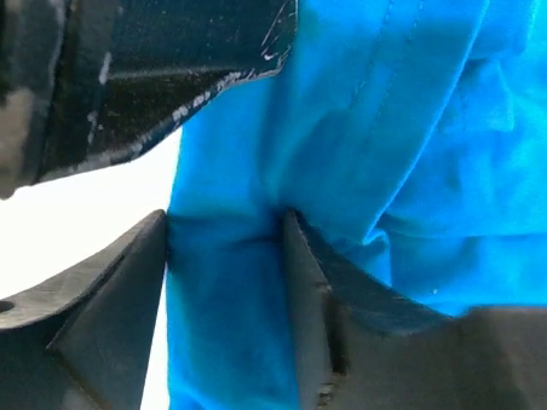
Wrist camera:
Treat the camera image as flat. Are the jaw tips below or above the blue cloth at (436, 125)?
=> below
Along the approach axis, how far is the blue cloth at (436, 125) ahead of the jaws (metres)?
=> 0.010
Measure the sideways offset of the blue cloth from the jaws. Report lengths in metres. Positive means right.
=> +0.058
